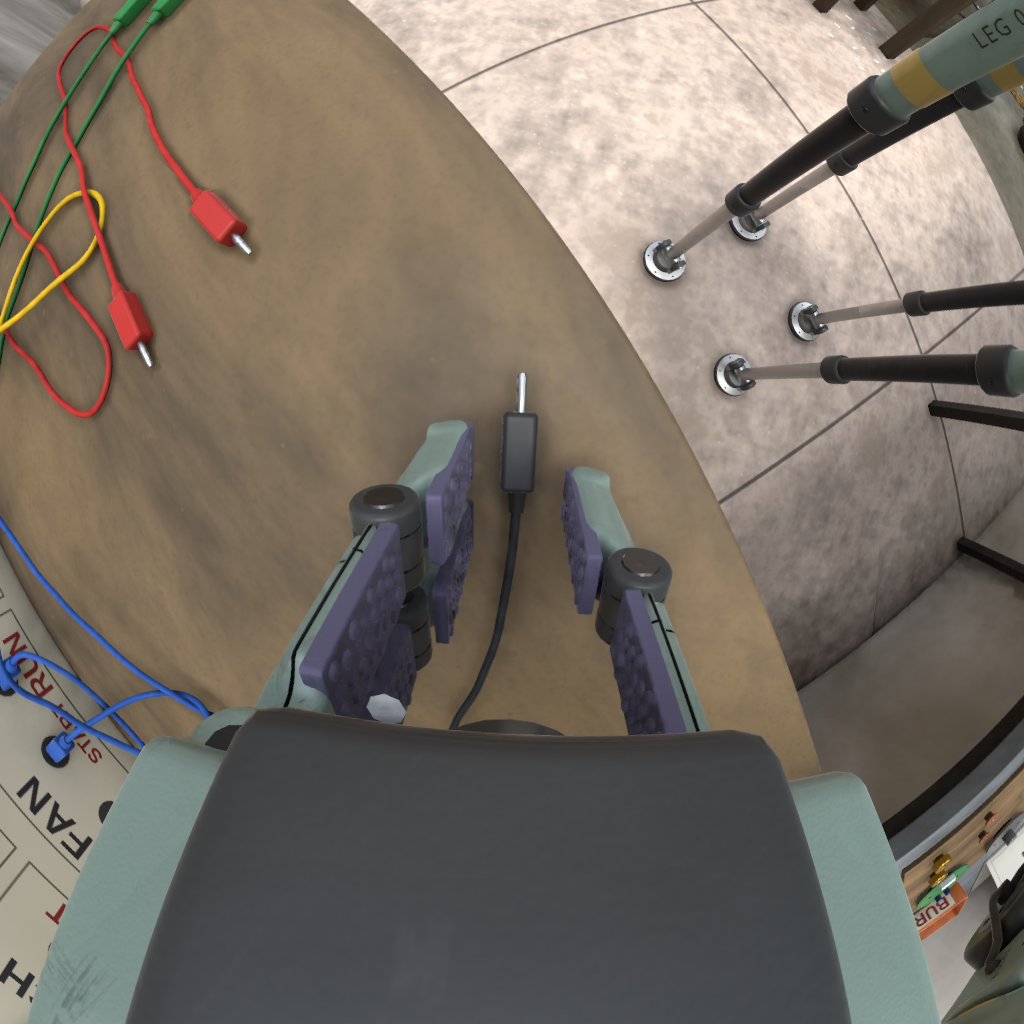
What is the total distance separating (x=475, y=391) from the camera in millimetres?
164

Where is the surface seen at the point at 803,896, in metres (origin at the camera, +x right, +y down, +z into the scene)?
(0.013, 0.017, 0.013)

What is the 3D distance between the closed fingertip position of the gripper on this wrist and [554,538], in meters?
0.05

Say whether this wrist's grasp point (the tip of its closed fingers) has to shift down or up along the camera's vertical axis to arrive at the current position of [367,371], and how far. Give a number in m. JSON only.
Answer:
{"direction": "up", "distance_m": 0.054}

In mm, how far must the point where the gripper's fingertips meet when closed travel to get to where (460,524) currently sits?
17

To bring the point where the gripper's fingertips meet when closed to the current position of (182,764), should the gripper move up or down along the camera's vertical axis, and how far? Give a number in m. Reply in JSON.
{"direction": "down", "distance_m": 0.024}

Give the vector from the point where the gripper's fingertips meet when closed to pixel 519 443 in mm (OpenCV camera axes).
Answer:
(1, -25, 24)

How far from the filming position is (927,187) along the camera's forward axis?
0.76 m

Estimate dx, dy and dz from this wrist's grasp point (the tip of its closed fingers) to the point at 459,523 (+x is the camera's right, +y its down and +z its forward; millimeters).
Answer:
(-17, 1, 4)

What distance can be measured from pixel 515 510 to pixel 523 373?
0.05 meters

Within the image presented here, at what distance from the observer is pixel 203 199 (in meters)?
0.13

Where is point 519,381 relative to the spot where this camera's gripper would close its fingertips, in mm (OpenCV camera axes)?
(1, -47, 23)

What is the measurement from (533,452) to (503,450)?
0.01 meters

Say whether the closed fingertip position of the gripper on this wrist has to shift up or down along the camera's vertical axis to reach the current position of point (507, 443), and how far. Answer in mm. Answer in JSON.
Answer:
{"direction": "up", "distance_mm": 25}

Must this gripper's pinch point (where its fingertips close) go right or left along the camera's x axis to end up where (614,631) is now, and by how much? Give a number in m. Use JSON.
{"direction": "right", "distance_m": 0.021}

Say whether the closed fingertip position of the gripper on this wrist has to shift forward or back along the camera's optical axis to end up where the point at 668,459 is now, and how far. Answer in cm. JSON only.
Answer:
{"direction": "forward", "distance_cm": 3.7}

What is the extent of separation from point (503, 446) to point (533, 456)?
0.42 inches

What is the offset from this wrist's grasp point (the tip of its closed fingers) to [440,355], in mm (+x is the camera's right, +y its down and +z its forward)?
(-27, -58, 28)

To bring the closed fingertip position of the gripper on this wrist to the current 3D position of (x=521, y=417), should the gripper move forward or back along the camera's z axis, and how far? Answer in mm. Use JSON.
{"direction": "forward", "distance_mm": 22}

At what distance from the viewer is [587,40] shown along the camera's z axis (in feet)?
2.40
